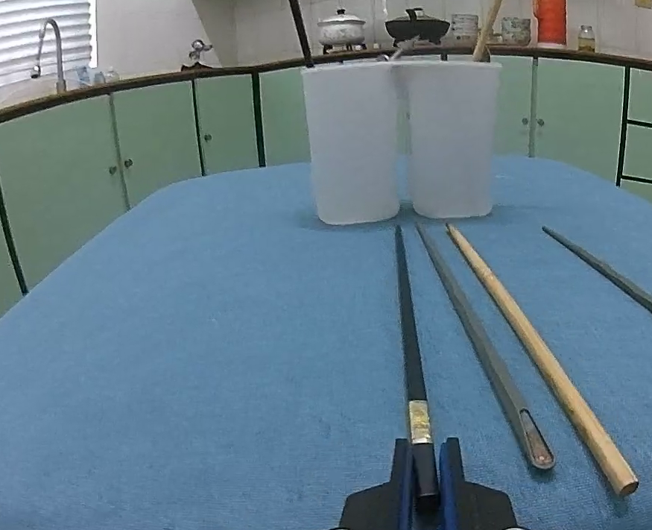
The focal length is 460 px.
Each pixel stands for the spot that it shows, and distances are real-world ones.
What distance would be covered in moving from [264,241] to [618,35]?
2229mm

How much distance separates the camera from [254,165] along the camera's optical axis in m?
2.250

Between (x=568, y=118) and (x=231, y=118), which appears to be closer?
(x=568, y=118)

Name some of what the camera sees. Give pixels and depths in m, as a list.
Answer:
- black chopstick [408,334]: 0.192 m
- bamboo chopstick [530,341]: 0.172 m
- blue tablecloth [165,349]: 0.209 m

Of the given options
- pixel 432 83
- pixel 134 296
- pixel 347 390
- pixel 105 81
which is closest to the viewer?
pixel 347 390

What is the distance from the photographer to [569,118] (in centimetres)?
152.2

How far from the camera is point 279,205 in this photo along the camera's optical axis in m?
0.432

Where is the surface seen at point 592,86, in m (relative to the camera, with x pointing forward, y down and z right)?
(1.435, -0.723, 0.953)

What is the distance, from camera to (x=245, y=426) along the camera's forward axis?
0.153 metres

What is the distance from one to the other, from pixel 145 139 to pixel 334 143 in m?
1.491

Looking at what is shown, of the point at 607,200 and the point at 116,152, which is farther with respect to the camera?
the point at 116,152

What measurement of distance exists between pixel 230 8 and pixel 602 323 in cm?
300.2

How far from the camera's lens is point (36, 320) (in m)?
0.267

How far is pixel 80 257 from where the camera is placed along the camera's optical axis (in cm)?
37.9

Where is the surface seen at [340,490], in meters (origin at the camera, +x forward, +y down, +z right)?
(0.121, 0.064, 0.002)

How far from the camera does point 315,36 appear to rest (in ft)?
7.987

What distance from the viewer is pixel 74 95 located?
1288mm

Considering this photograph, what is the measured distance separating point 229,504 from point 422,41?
217.3 centimetres
